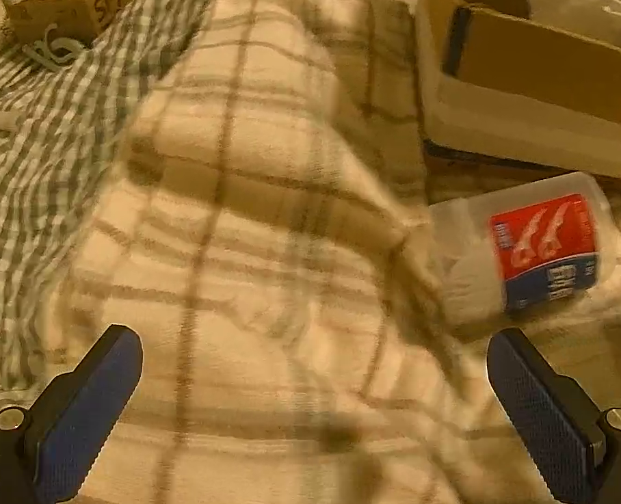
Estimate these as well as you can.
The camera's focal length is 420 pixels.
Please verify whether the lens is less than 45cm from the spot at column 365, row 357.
Yes
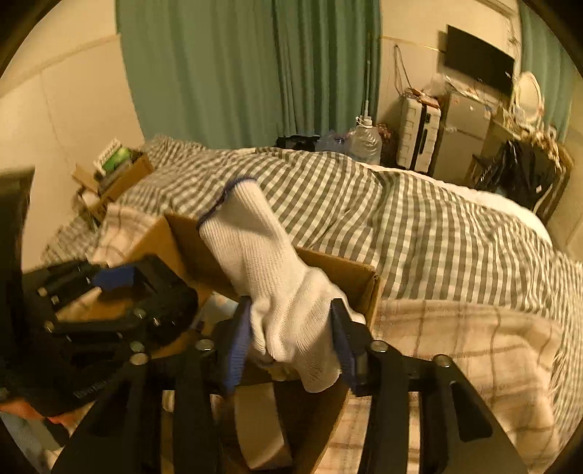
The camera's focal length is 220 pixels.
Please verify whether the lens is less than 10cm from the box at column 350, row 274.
No
